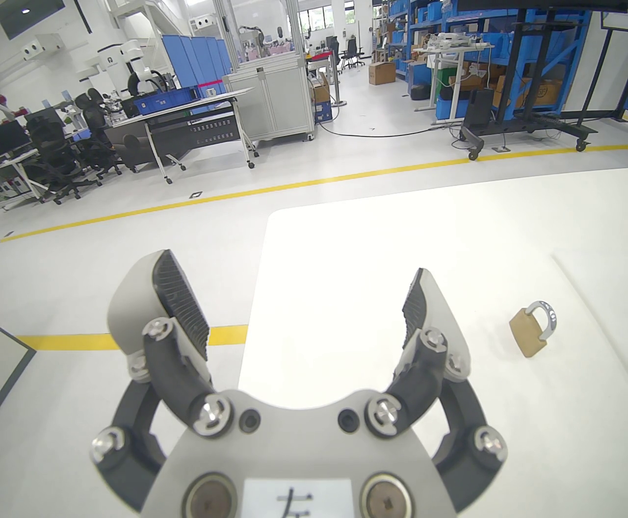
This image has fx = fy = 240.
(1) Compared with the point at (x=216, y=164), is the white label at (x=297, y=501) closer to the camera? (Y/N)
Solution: Y.
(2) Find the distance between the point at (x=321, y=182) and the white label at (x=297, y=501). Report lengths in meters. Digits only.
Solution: 2.17
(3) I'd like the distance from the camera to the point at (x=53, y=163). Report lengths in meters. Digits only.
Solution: 2.77
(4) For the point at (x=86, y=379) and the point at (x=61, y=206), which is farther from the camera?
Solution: point at (x=61, y=206)
